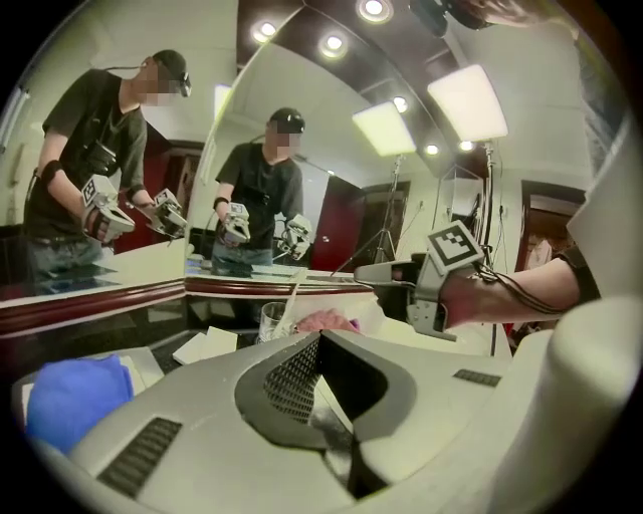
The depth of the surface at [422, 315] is 16.8 centimeters.
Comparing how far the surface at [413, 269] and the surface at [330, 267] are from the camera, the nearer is the surface at [413, 269].
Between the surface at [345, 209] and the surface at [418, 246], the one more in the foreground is the surface at [418, 246].
